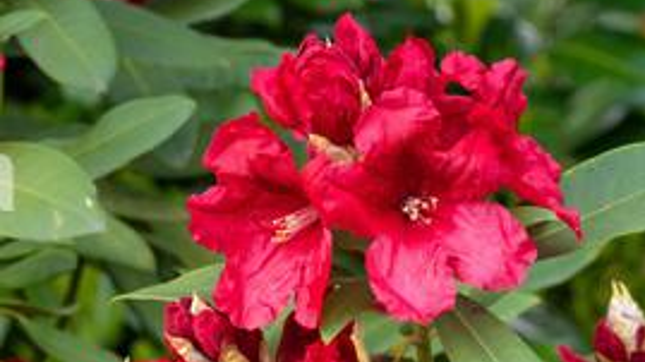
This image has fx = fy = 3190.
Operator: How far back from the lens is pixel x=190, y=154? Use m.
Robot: Its depth is about 1.668 m.
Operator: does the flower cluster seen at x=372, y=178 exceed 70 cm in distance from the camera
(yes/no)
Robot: yes
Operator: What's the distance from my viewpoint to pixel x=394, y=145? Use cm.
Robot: Around 116.2 cm.
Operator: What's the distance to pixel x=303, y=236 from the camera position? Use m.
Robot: Estimated at 1.199 m.
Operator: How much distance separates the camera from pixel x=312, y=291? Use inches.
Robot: Maybe 46.6 in.
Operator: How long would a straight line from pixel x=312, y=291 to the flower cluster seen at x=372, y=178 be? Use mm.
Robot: Close to 48 mm.
